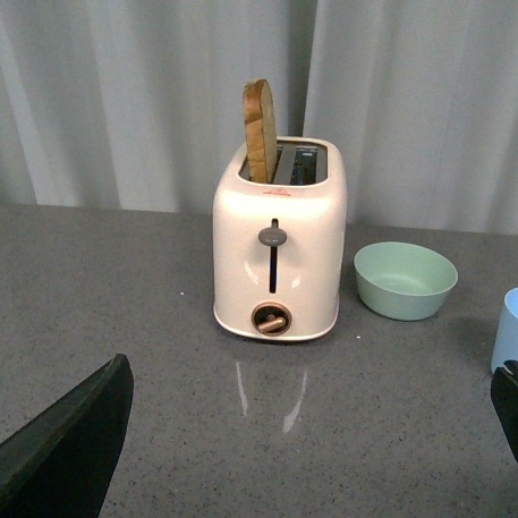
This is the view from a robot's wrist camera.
Operator: Compute the distance along the gripper's forward axis from the finger tips to the cream toaster. [cm] Just the number.
Robot: 26.6
